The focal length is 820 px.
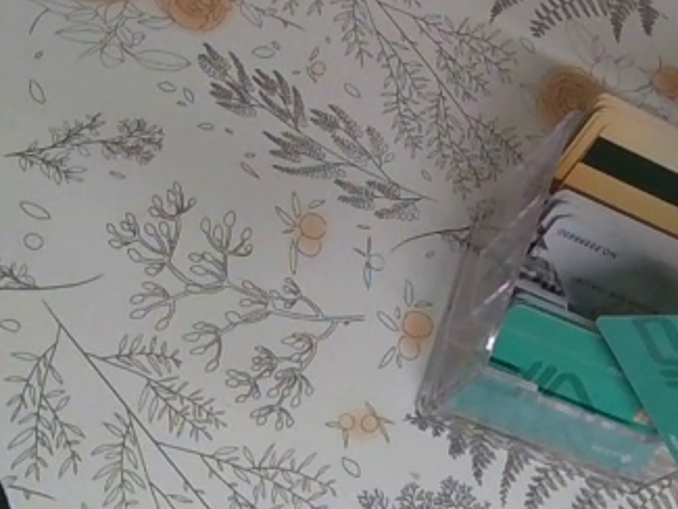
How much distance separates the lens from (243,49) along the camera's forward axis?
0.331m

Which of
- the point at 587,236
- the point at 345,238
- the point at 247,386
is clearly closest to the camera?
the point at 587,236

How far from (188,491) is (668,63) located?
294 millimetres

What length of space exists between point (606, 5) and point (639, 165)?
5.15 inches

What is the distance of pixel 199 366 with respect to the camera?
30.5 centimetres

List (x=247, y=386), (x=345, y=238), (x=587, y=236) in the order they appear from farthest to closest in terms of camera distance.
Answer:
1. (x=345, y=238)
2. (x=247, y=386)
3. (x=587, y=236)

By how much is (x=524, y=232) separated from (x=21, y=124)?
0.622ft

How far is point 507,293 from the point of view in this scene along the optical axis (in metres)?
0.289

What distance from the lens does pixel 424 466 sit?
0.319 meters

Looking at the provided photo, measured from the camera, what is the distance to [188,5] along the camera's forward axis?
1.077ft

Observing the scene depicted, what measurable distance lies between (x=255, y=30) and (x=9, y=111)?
10.0 centimetres

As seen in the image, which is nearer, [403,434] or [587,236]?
[587,236]

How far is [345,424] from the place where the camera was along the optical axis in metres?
0.315

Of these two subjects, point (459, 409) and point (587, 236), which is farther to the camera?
point (459, 409)

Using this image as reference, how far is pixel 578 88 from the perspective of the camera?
0.370m

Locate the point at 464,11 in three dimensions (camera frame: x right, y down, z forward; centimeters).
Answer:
(5.7, -11.0, 36.1)

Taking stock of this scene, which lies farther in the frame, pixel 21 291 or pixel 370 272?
pixel 370 272

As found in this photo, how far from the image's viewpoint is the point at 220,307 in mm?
310

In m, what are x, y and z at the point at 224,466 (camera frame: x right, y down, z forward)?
(-0.041, 0.076, 0.301)

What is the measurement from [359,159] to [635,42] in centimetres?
15.7

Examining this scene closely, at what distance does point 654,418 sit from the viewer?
29.9cm

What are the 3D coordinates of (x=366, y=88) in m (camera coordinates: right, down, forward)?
(0.012, -0.070, 0.342)

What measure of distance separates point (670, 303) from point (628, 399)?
0.040m
